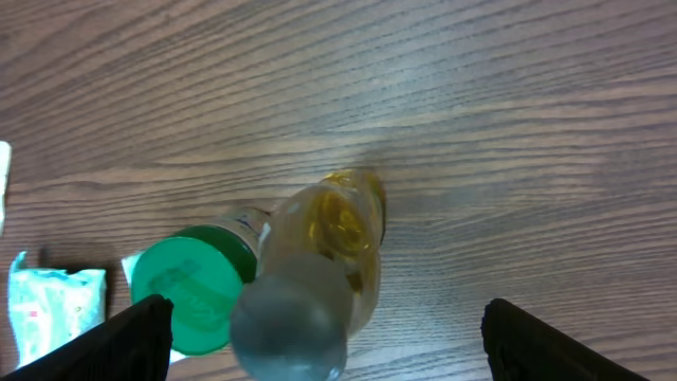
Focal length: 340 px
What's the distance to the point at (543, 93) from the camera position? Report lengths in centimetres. Roughly 21.5 centimetres
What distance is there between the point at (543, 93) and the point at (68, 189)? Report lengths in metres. Roughly 0.361 metres
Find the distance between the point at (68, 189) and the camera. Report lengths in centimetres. Roughly 27.8 centimetres
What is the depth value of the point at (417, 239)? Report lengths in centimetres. Roughly 23.8 centimetres
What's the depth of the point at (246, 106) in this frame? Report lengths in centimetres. Roughly 24.6 centimetres
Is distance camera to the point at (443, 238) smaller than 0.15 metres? No
